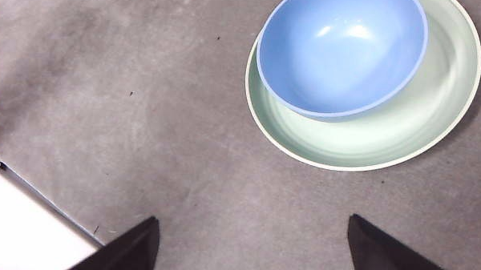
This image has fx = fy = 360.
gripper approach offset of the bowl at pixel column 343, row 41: 26.7 centimetres.
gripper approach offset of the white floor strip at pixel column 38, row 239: 22.6 centimetres.
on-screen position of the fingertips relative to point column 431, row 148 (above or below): Below.
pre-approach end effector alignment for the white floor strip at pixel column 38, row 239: 23.4 centimetres left and 17.1 centimetres down.
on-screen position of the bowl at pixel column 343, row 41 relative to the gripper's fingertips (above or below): Above.
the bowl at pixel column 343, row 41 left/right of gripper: Right.
